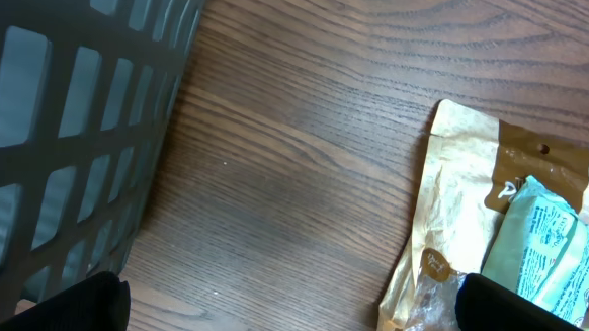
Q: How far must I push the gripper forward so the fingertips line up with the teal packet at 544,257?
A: 8 centimeters
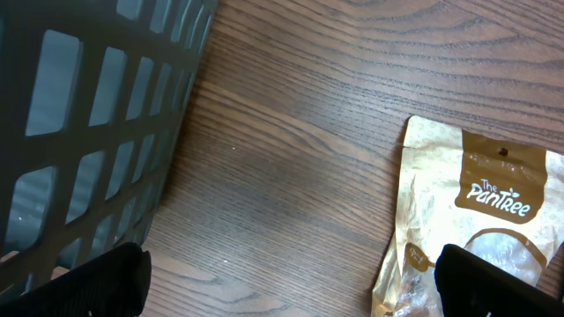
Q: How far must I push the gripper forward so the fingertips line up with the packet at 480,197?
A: 12 centimeters
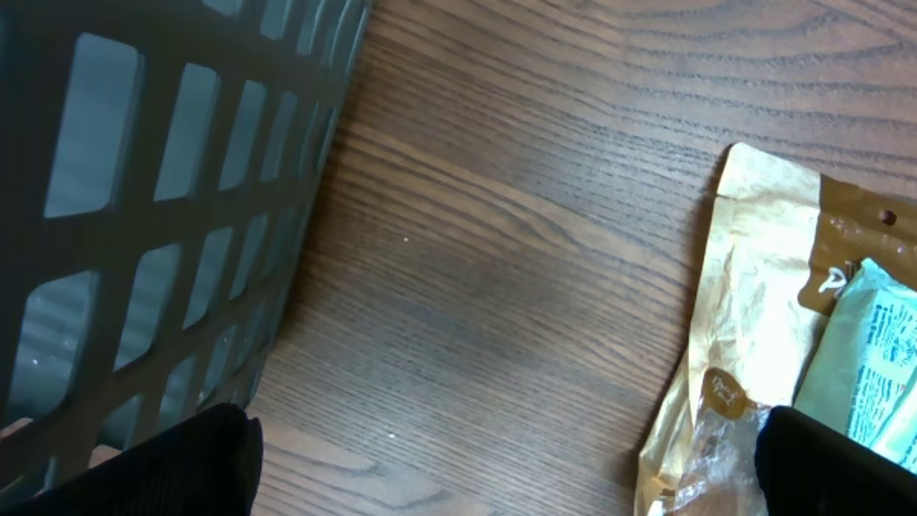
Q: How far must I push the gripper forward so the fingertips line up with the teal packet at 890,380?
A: 8 centimeters
